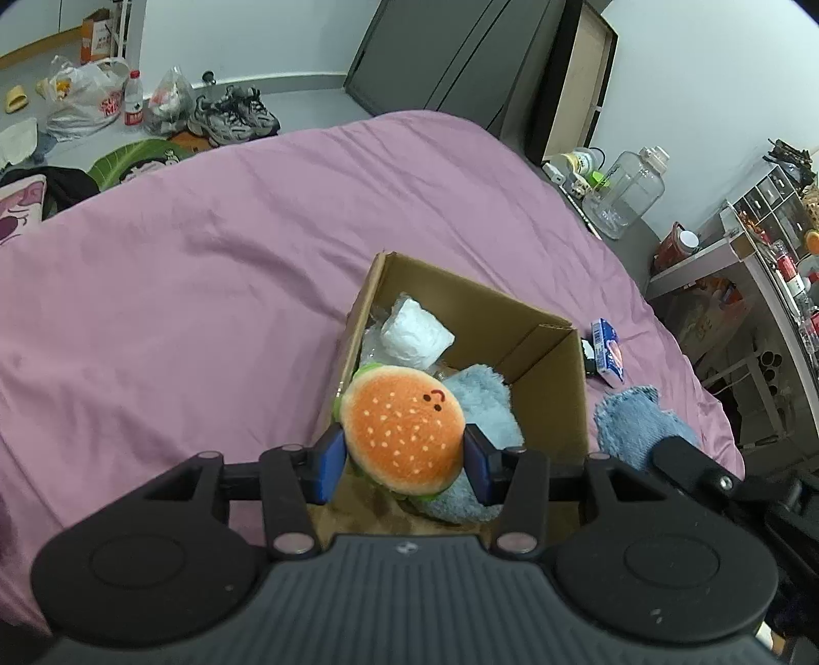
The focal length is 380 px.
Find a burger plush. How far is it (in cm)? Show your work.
Pixel: (402, 421)
Endpoints: (396, 492), (405, 368)
Apparent size = sqrt((405 - 396)^2 + (492 - 368)^2) = 124 px
True size: about 4.6 cm
Depth = focal length * true size / apparent size = 380 * 4.6 / 124 = 14.1 cm
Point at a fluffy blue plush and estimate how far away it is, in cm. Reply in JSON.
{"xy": [479, 389], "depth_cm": 22.5}
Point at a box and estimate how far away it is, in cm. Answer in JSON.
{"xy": [533, 347], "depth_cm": 27.9}
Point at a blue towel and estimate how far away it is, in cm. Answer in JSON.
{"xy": [632, 423], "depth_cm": 14.2}
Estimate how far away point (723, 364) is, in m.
0.730
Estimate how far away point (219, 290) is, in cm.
27.1
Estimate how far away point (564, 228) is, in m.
0.521
